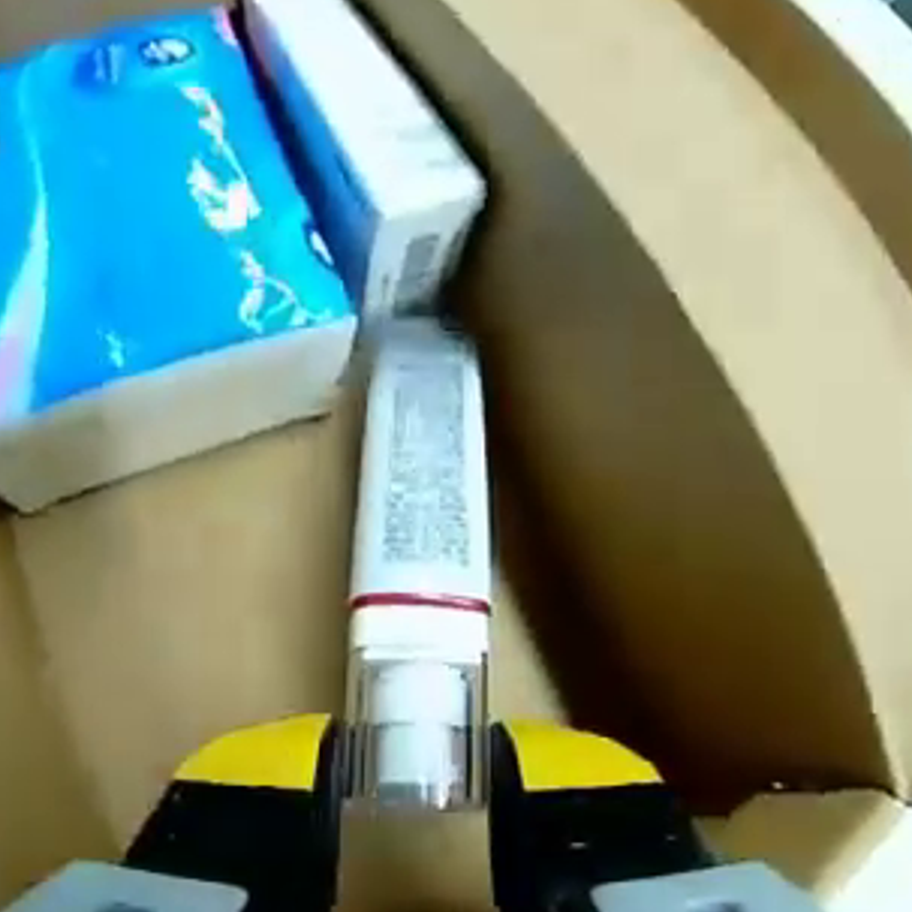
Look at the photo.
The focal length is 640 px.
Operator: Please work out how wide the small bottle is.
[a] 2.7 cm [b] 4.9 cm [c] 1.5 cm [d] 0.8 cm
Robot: [a] 2.7 cm
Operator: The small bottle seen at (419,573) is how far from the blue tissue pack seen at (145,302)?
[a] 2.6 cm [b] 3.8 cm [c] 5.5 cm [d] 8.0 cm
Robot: [d] 8.0 cm
